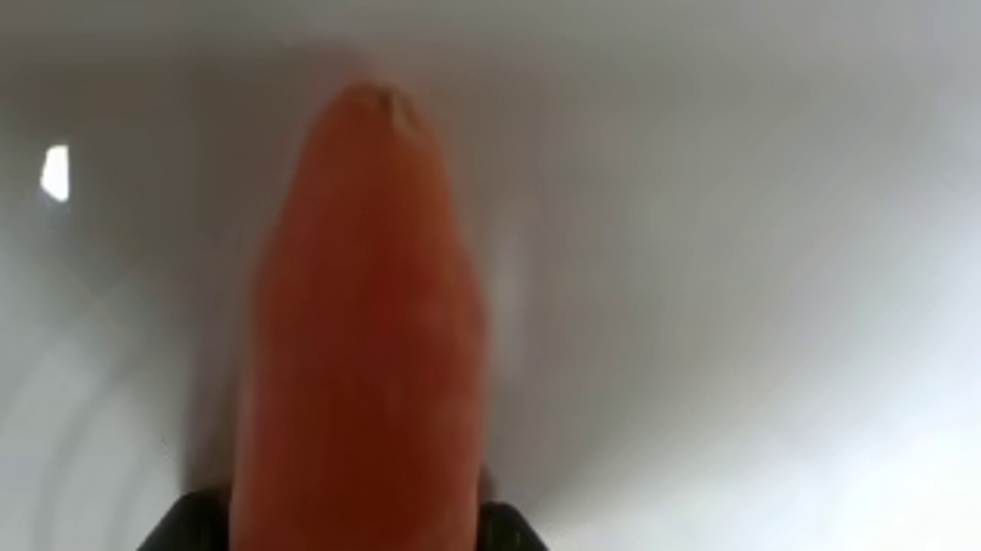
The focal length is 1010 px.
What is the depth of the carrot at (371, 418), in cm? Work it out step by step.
True size: about 1.9 cm
Endpoints: (243, 411), (481, 424)
Apparent size = sqrt((481 - 243)^2 + (424 - 411)^2) = 238 px
Distance = focal length * true size / apparent size = 1010 * 1.9 / 238 = 8.1 cm
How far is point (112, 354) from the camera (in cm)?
8.5
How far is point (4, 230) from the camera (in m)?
0.08
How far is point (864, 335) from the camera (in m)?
0.09
